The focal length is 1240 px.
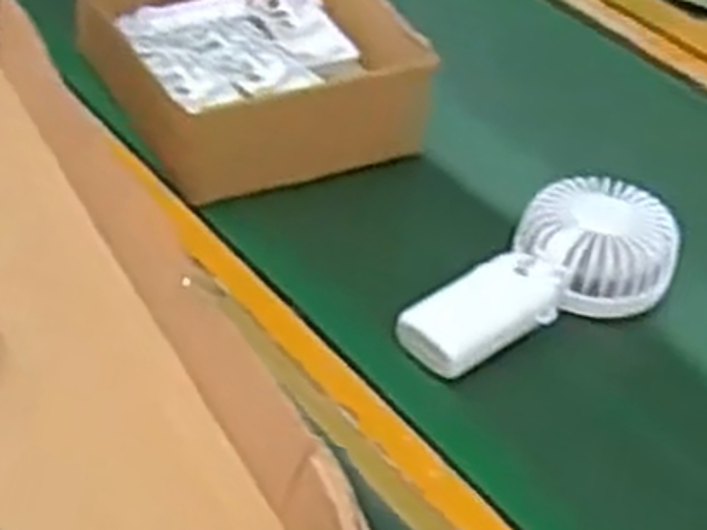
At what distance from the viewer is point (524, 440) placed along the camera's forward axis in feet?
2.203

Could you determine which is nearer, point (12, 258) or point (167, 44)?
point (12, 258)

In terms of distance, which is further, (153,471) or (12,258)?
(12,258)

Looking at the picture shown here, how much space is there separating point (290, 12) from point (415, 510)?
0.443 m

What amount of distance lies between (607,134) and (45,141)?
0.376 meters

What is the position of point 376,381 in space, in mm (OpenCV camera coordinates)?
(11, 63, 674)

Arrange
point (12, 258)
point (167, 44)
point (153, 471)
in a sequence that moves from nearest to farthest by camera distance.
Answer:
point (153, 471)
point (12, 258)
point (167, 44)

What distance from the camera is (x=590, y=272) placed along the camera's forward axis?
0.723m

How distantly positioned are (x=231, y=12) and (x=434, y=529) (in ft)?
1.494

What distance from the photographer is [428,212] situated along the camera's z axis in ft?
2.672

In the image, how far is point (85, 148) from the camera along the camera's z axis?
77.0 centimetres

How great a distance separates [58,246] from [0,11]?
22.4 centimetres

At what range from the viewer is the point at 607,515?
643 mm

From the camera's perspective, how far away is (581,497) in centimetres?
65.0

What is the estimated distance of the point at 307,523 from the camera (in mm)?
561

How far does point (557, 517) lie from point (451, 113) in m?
0.326

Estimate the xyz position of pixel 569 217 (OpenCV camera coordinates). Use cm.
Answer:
(12.0, -2.6, 74.0)

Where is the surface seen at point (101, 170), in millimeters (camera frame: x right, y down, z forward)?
(-155, -58, 752)

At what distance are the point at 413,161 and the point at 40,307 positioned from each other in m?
0.290

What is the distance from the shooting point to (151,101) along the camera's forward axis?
782mm

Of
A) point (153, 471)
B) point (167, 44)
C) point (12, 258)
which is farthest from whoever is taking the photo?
point (167, 44)

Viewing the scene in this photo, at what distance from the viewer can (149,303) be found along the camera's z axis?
669 millimetres
